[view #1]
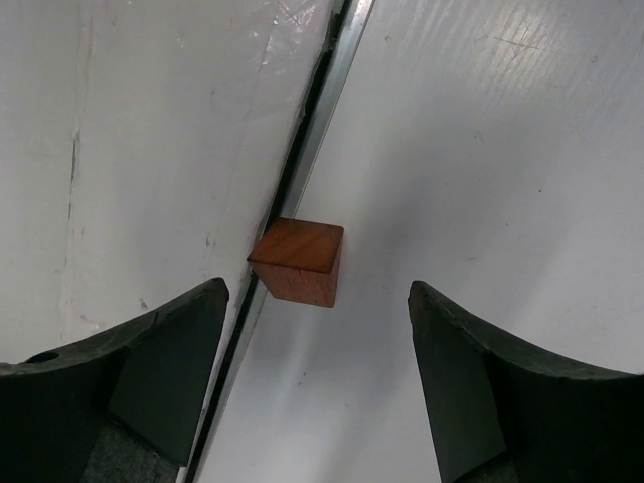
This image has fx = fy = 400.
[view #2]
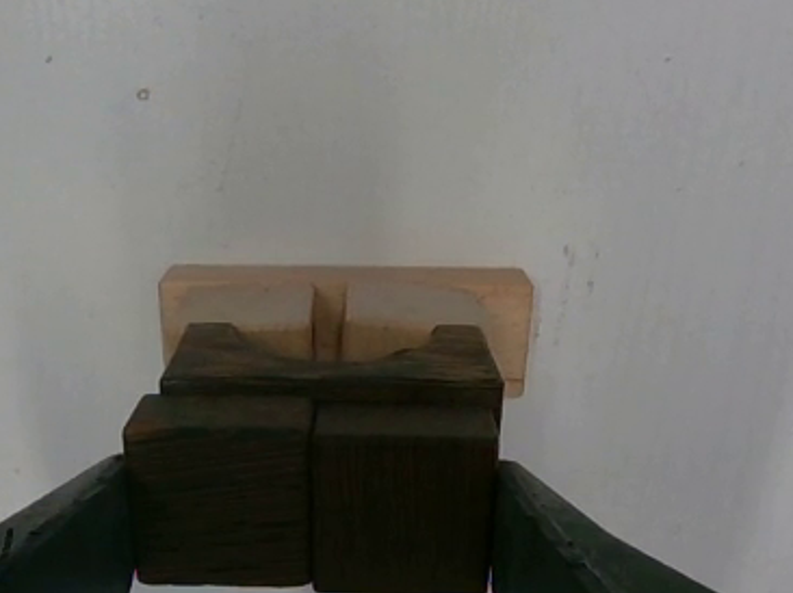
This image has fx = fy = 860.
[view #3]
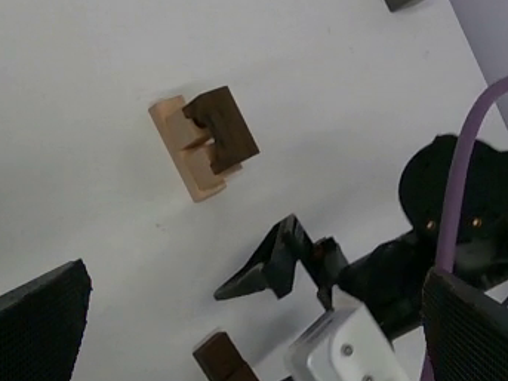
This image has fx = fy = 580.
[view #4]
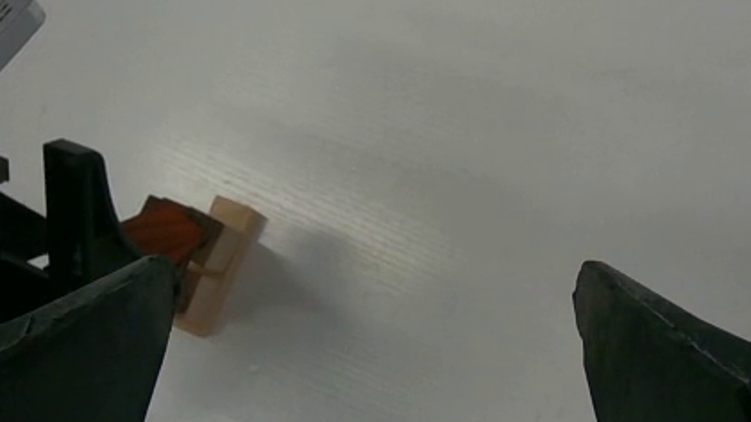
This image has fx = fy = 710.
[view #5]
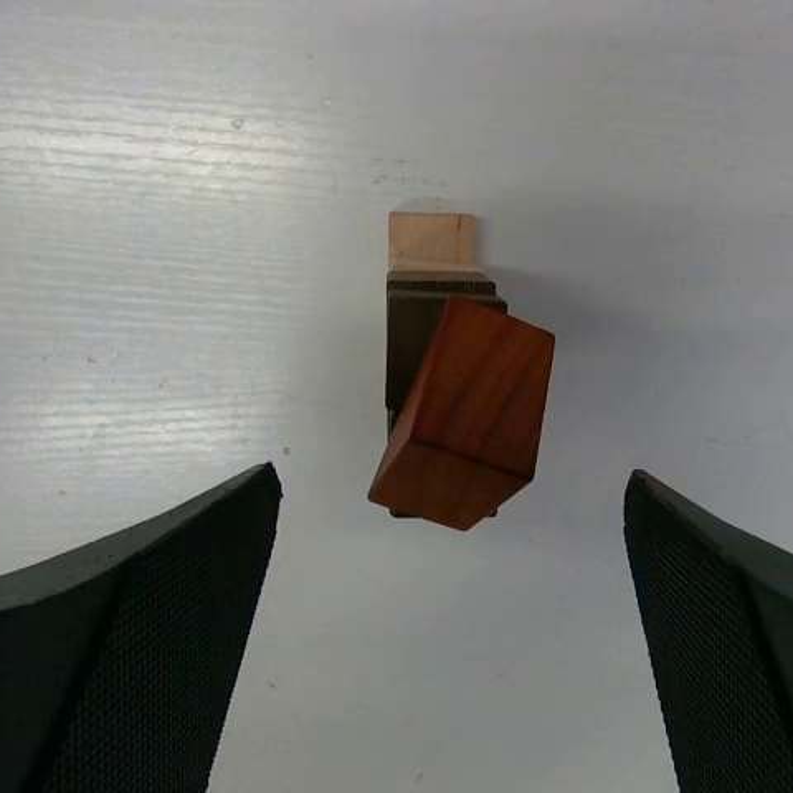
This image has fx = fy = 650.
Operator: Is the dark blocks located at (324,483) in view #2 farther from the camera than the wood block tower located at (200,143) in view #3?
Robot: No
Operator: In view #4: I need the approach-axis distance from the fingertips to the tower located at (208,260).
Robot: 15.7 cm
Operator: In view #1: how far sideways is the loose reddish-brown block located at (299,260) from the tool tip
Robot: 0.6 cm to the left
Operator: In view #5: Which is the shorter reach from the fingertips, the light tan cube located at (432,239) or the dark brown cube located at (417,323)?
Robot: The dark brown cube
